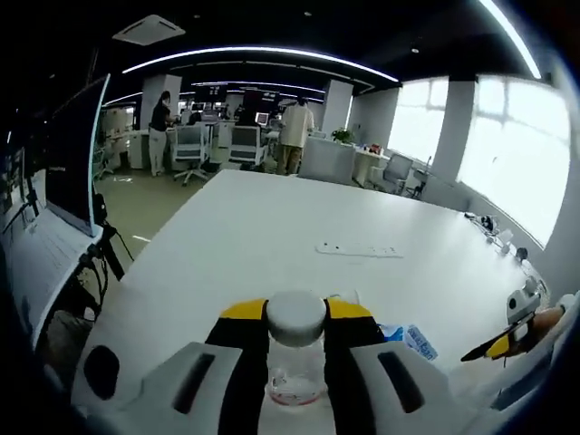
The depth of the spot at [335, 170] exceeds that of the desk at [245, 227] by 3.5 feet.
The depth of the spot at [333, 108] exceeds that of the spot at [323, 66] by 3.3 feet.
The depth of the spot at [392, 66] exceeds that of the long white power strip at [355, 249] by 7.7 feet.
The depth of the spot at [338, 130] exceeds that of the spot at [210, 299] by 10.3 feet.
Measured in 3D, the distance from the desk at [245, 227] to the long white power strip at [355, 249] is 1.1 feet.
